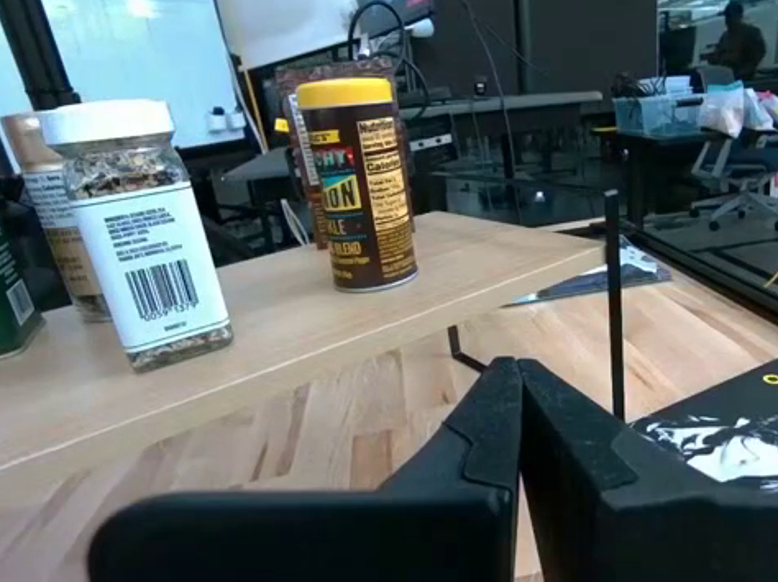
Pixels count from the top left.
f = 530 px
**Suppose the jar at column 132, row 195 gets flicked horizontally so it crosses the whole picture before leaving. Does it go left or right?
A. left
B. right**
B.

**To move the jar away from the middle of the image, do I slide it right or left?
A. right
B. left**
B.

